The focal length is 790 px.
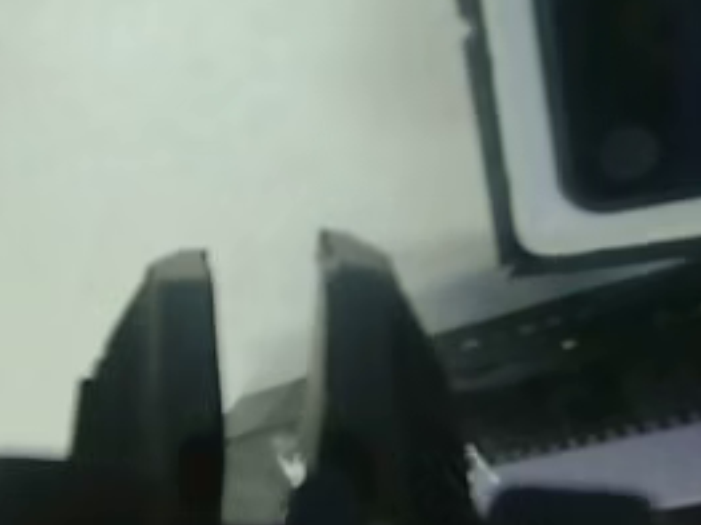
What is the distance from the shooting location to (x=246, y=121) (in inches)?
6.05

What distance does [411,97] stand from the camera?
0.144 m

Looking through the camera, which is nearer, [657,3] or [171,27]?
[657,3]

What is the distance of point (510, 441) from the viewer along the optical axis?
0.412ft

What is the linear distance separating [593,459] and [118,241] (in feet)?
0.343

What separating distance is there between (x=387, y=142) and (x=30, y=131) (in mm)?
80

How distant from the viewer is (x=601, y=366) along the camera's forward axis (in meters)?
0.120

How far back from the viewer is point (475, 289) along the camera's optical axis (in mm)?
148

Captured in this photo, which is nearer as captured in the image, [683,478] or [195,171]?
[683,478]

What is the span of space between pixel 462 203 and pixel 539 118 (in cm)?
2.9

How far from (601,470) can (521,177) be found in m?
0.046

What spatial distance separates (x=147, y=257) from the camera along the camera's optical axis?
0.167 m

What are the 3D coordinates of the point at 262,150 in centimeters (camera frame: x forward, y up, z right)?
(15.4, 2.2, -1.7)

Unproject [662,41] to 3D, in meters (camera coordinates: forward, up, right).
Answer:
(0.113, 0.029, 0.041)

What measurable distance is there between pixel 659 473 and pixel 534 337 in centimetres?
2.7

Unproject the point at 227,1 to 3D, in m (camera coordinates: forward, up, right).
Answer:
(0.150, 0.049, -0.023)

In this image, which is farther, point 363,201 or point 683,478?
point 363,201

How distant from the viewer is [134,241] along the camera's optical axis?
0.547 feet

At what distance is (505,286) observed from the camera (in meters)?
0.146

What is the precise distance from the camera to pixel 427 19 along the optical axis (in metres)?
0.140
